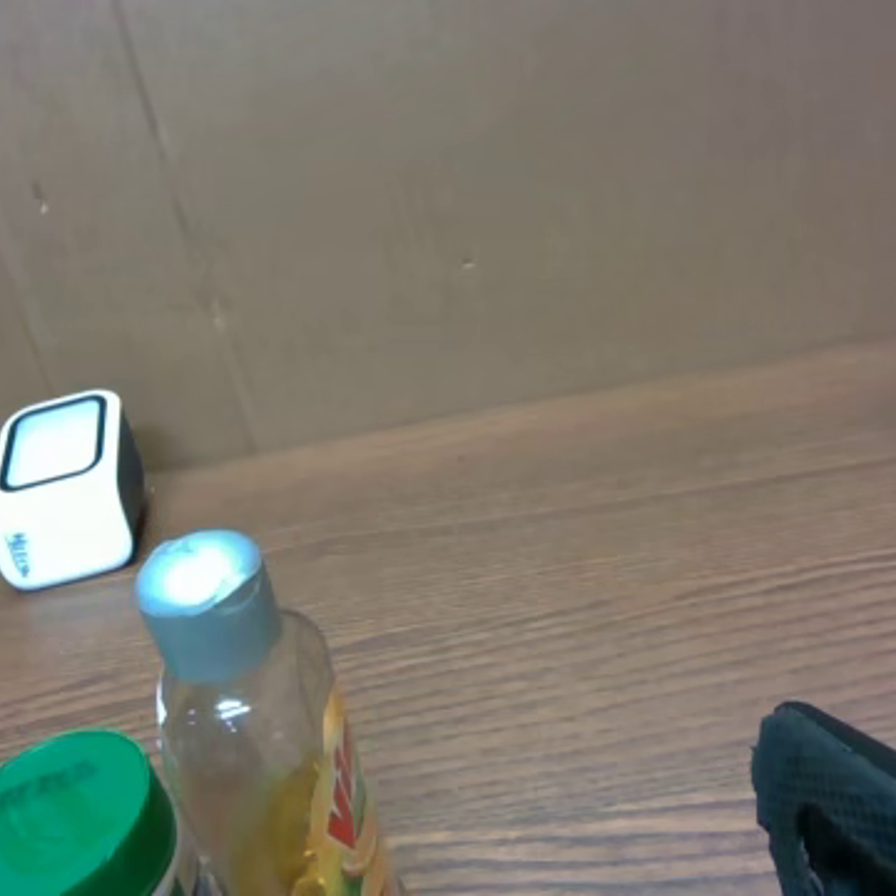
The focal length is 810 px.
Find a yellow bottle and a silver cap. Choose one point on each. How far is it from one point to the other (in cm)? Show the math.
Yellow bottle: pixel (260, 745), depth ≈ 19.3 cm
Silver cap: pixel (205, 588), depth ≈ 18.4 cm
Offset across the image ≈ 4.1 cm
Depth offset = 19.3 − 18.4 = 0.9 cm
Distance = √(offset across the image² + depth offset²) = √(4.1² + 0.9²) = 4.2 cm
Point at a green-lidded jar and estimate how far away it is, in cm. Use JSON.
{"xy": [65, 825], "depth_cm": 23.5}
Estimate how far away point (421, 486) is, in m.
0.545
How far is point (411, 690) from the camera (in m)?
0.371
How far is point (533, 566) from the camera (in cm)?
43.5
